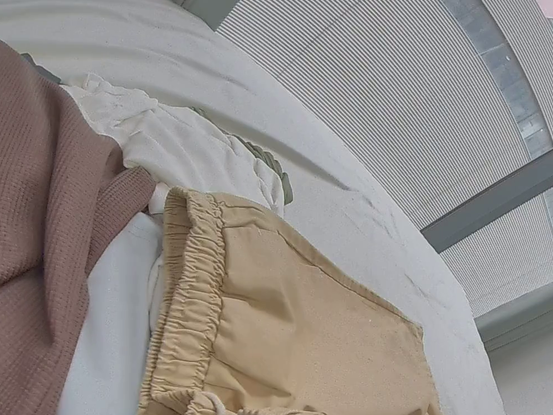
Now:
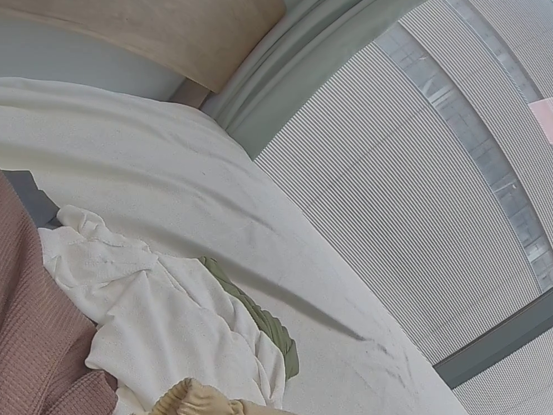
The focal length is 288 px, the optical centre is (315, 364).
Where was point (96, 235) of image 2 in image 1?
[101, 89]
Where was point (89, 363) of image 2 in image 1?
[127, 163]
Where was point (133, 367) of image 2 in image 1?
[164, 167]
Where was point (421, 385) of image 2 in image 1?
[406, 239]
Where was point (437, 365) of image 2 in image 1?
[424, 229]
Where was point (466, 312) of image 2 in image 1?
[452, 176]
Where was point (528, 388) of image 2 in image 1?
[514, 256]
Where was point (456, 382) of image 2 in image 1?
[442, 246]
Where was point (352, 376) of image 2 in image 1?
[340, 217]
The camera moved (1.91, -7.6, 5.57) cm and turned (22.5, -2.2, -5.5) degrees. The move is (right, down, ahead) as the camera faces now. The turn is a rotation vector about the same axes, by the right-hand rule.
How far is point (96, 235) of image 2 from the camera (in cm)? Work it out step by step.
In image 1: (101, 89)
Lens distortion: too large to triangulate
Estimated depth ≈ 19.0 cm
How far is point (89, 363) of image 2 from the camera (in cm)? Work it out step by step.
In image 1: (127, 163)
Lens distortion: too large to triangulate
Estimated depth ≈ 13.5 cm
